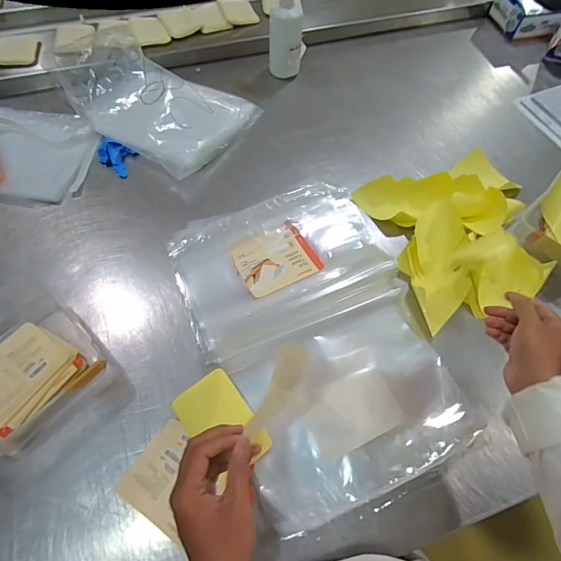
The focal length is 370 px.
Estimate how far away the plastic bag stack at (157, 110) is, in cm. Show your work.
Endpoints: (55, 34), (229, 144)
Physical size ≈ 42.8 cm
Apparent size = √((229 - 55)² + (144 - 34)²) = 206 px
Depth = focal length × physical size / apparent size = 370 × 42.8 / 206 = 76.9 cm
